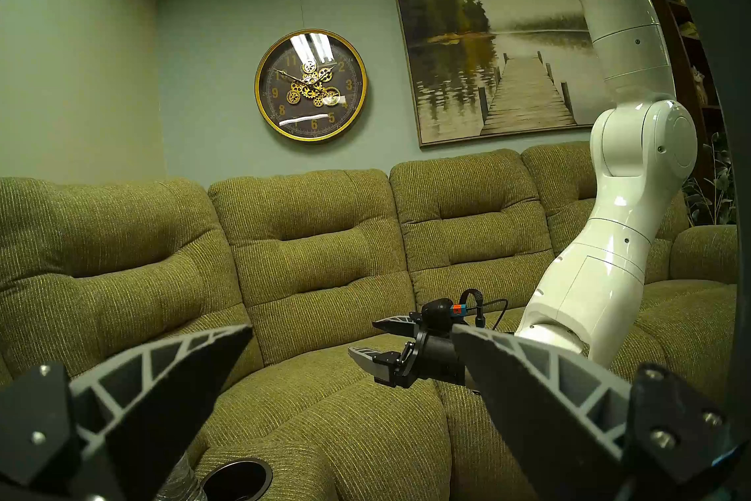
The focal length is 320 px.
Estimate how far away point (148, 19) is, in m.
1.624
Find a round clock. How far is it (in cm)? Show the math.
Pixel: (311, 83)
Endpoints: (271, 125), (351, 45)
Size in the image = √((351 - 271)² + (125 - 45)²) = 113 px
True size ≈ 58.7 cm
Depth = focal length × true size / size in the image = 320 × 58.7 / 113 = 166.2 cm
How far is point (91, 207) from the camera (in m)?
0.715
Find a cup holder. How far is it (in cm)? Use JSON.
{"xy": [240, 482], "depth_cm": 42.0}
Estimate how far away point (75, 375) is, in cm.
56.7
